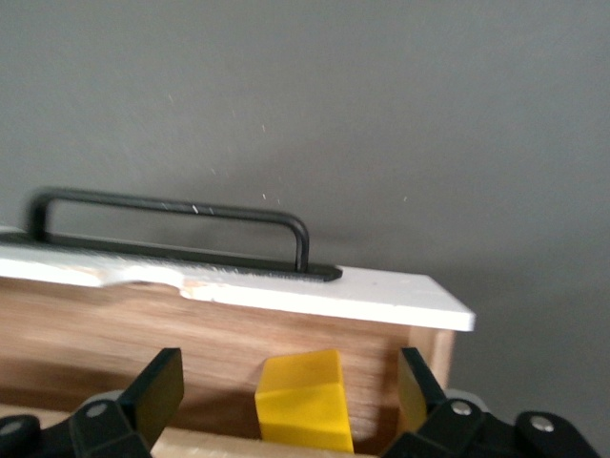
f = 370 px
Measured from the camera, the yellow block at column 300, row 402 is 204 mm away.
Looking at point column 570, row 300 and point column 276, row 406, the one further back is point column 570, row 300.
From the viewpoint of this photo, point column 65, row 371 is 250 mm away.
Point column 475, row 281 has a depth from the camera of 361 mm.
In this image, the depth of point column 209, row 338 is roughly 246 mm.
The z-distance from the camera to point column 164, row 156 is 352 mm.
